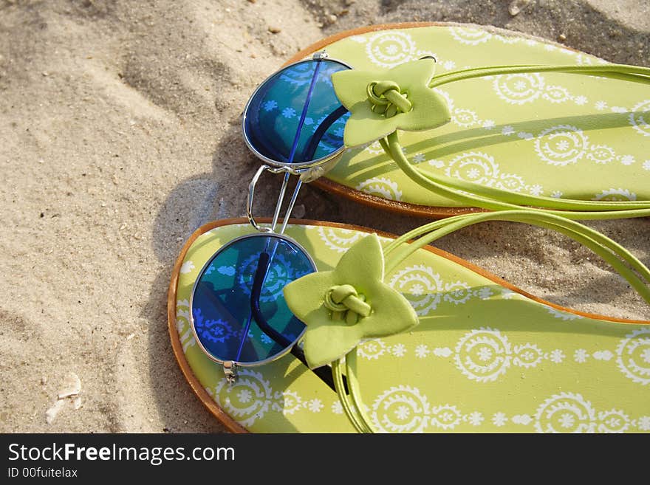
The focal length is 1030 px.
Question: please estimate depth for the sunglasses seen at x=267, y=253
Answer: approx. 412 mm

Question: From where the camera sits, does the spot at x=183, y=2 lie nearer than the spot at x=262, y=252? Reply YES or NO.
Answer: NO

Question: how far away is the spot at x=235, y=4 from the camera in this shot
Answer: approx. 511 mm

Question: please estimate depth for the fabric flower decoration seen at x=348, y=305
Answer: approx. 370 mm

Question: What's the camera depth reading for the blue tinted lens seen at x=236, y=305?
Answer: approx. 405 mm

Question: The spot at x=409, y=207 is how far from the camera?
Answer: approx. 445 mm

